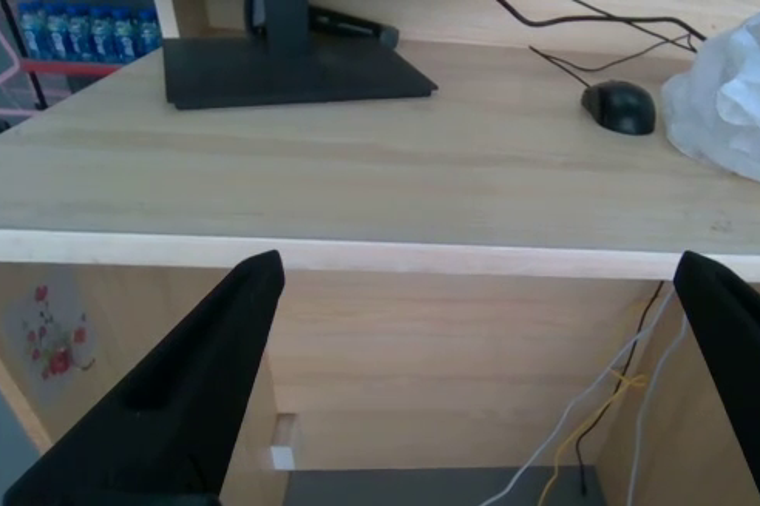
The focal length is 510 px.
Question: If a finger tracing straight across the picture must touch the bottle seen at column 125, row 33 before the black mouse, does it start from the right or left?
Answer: left

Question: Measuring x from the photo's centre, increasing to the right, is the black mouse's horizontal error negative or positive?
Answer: positive

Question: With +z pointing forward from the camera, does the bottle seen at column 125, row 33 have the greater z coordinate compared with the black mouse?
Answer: yes

